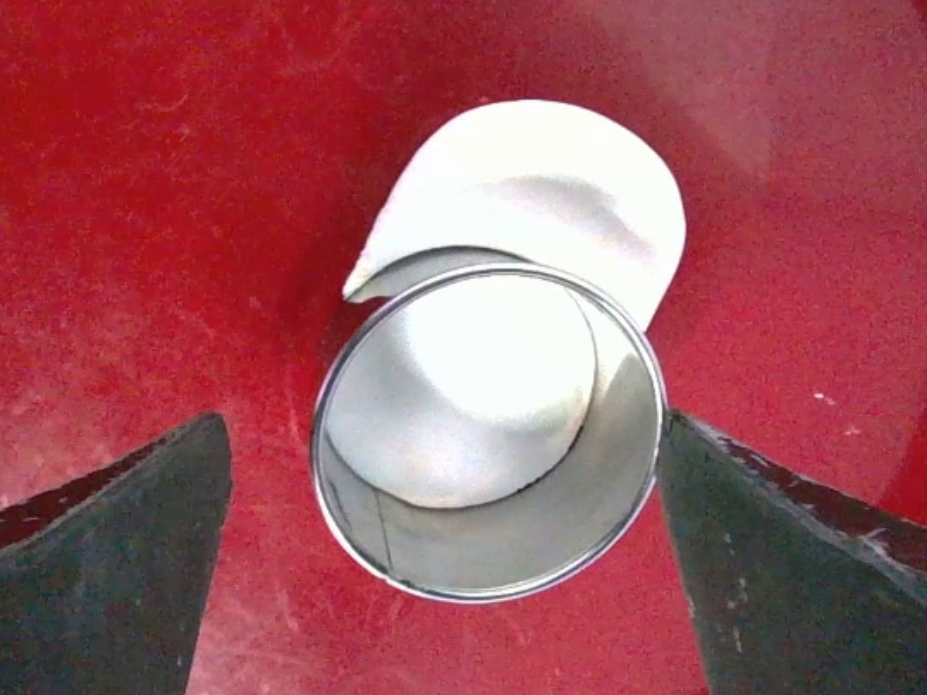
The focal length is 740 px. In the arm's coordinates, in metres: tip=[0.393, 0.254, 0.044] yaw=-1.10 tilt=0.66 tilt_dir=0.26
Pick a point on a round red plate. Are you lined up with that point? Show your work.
Round red plate: at (62, 160)
Spot straight below the gripper: (429, 397)
Gap right in the picture: about -0.075 m
Gap up in the picture: about 0.053 m
Picture right, in the arm's axes = (cos(yaw), sin(yaw)) = (cos(-1.10), sin(-1.10)) = (0.454, -0.891)
Picture up, in the arm's axes = (-sin(yaw), cos(yaw)) = (0.891, 0.454)
Move = gap right * picture right + gap up * picture up = -0.075 * (0.454, -0.891) + 0.053 * (0.891, 0.454) = (0.013, 0.091) m
New position = tip + move = (0.393, 0.254) + (0.013, 0.091) = (0.406, 0.345) m
Distance to move = sqrt(0.013^2 + 0.091^2) = 0.092 m
Lined up (within 0.02 m)? 0.092 >= 0.02, so no
